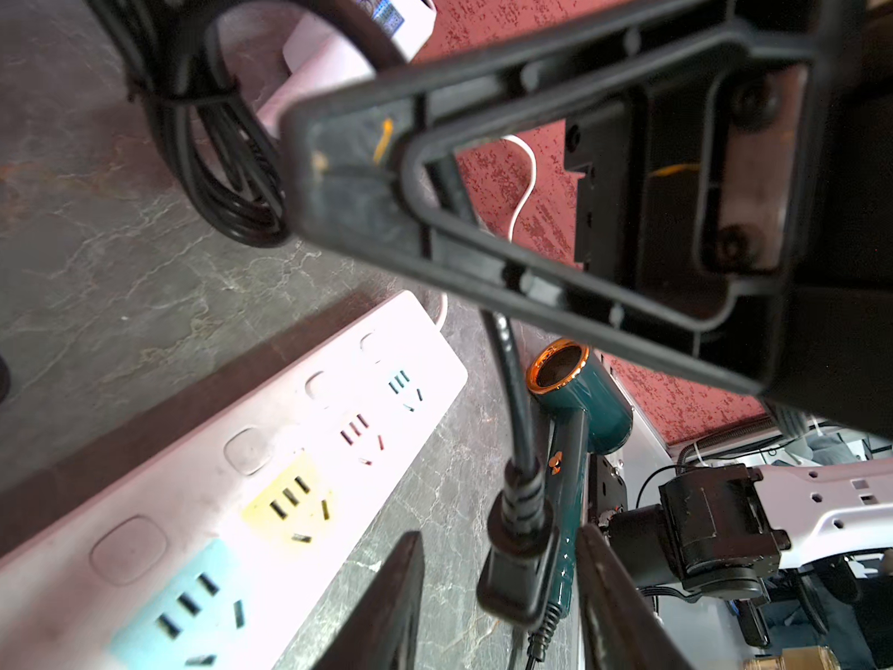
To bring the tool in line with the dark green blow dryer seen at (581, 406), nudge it right.
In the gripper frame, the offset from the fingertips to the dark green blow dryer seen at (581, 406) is 8.2 centimetres to the right, 14.2 centimetres down and 24.0 centimetres forward.
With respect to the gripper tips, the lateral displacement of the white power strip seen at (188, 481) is 10.9 centimetres to the left.
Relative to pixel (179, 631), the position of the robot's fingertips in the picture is higher.
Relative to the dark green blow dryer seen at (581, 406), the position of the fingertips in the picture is lower.
